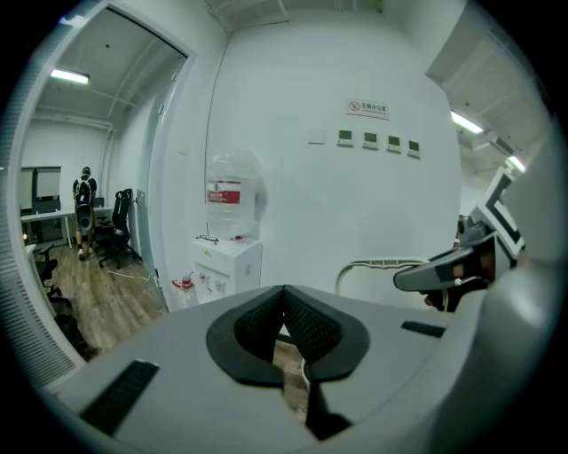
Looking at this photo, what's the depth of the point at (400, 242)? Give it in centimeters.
roughly 58.8 cm
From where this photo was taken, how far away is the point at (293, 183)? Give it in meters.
roughly 0.707 m
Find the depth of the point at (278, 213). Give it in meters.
roughly 0.751 m
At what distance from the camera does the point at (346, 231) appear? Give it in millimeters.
roughly 661 mm
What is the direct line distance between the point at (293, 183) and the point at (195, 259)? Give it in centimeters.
roughly 65.7 cm
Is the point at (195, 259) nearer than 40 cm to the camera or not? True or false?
false
